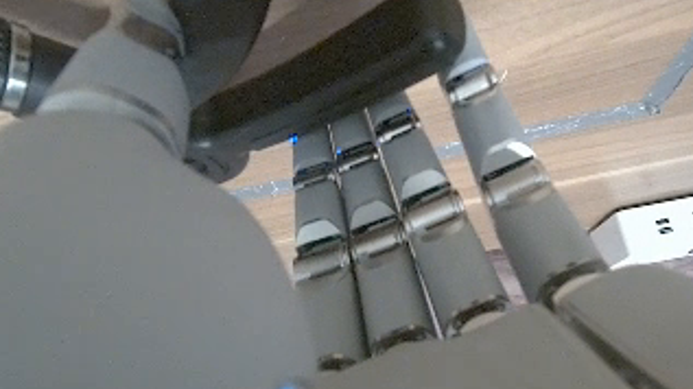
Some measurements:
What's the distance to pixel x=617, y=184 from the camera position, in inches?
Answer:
15.8 inches
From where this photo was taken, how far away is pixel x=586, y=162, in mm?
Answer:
346 millimetres
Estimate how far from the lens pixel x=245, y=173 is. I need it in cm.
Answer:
28.0 centimetres
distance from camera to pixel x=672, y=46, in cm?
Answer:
23.3 centimetres
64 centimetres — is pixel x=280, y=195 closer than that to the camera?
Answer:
yes
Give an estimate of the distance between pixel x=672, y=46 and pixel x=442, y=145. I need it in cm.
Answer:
11.8 centimetres
